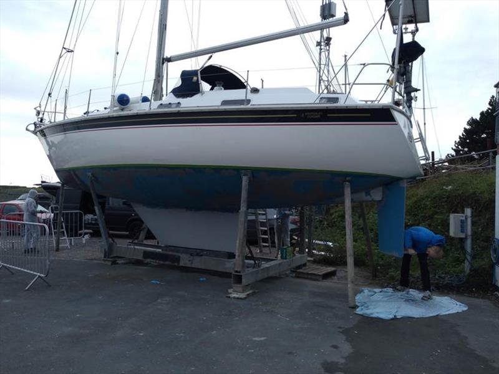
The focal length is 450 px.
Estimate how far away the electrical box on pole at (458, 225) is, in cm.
691.8
